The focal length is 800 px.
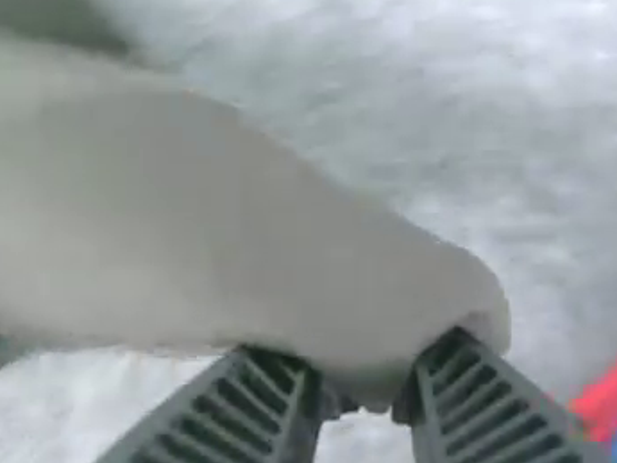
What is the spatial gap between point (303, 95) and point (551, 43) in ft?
0.345

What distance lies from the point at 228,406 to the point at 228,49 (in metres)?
0.222

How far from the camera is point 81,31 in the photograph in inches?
11.92

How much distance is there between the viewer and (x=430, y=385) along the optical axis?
0.371 ft

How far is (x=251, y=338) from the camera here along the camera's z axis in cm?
12.6

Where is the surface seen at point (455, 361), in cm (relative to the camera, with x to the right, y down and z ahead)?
(2.1, 1.9, 11.7)

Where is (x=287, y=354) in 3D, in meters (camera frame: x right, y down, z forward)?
(-0.003, 0.019, 0.125)

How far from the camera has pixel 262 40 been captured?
0.311m

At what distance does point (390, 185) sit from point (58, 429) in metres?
0.146

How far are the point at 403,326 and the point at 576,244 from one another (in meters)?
0.216

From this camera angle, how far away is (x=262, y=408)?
11.1cm

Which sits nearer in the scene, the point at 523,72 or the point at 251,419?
the point at 251,419

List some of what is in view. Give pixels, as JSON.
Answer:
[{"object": "olive shirt", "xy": [109, 220]}]

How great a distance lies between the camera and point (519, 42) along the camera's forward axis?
12.53 inches

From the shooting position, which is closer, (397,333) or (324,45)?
(397,333)

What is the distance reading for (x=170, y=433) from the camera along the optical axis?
0.334ft

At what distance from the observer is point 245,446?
0.337 ft

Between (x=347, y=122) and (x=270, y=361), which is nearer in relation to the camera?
(x=270, y=361)
